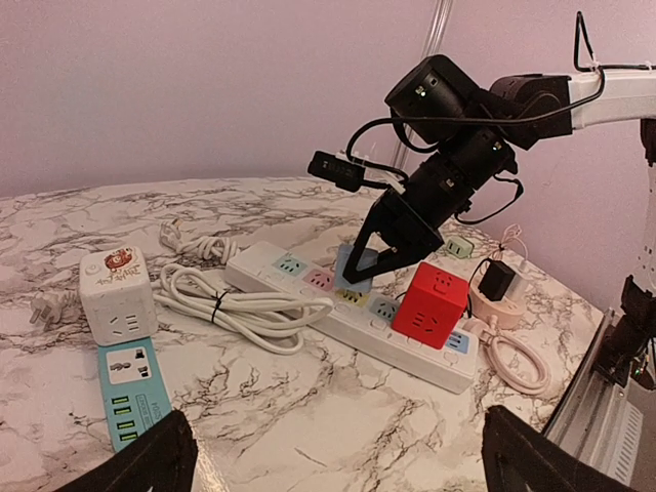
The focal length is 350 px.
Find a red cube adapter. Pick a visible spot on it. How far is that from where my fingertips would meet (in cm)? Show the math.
Where the fingertips would meet: pixel (337, 433), depth ≈ 9.3 cm
Red cube adapter: pixel (434, 304), depth ≈ 32.4 cm
Forward = object depth − fingertip depth = 32.4 − 9.3 = 23.1 cm
Right of the fingertips ≈ 9.5 cm
Down from the fingertips ≈ -0.3 cm
Straight-line distance = √(forward² + right² + down²) = √(23.1² + 9.5² + (-0.3)²) = 25.0 cm
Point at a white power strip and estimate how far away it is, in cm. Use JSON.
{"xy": [359, 320], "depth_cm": 35.1}
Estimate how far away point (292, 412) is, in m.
0.27
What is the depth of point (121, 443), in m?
0.17
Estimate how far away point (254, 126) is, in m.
0.71
